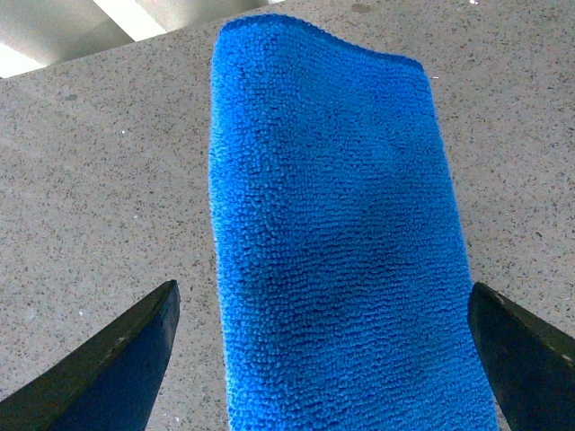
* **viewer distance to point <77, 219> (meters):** 0.319
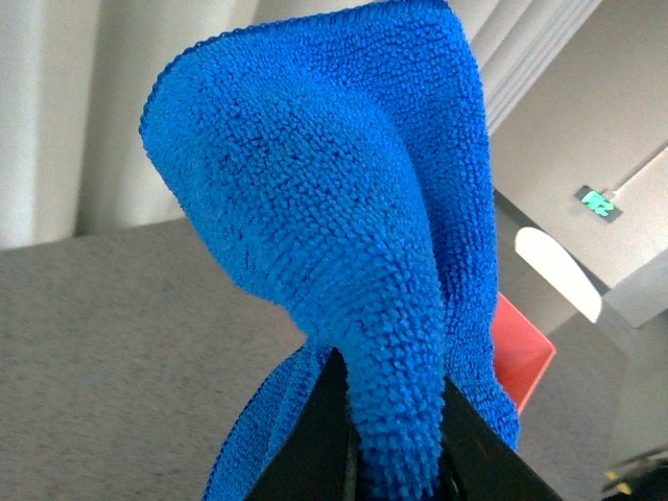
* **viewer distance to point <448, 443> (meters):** 0.065
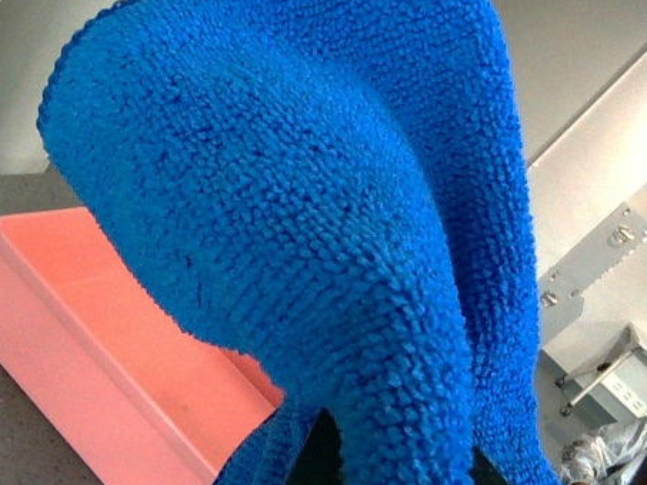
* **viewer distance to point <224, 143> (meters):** 0.085
